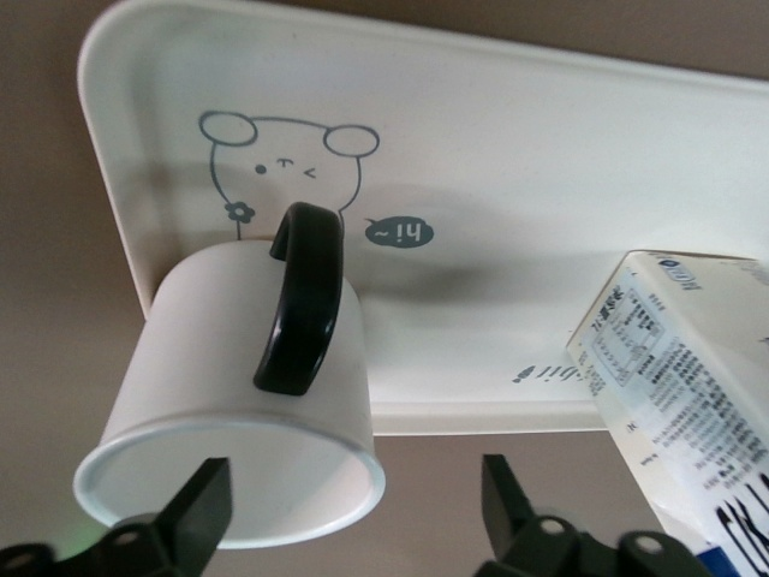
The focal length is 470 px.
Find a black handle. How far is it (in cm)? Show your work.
Pixel: (308, 239)
Edges: (289, 394), (314, 206)
Span in pixels = √((314 - 289)² + (394 - 206)²) = 190 px
Physical span ≈ 5.6 cm
Distance from the camera = focal length · physical span / span in pixels = 470 · 5.6 / 190 = 13.9 cm
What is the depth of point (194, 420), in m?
0.12
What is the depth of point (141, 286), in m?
0.18
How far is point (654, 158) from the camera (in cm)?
17.7
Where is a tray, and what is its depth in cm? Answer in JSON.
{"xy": [493, 171], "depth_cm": 17.4}
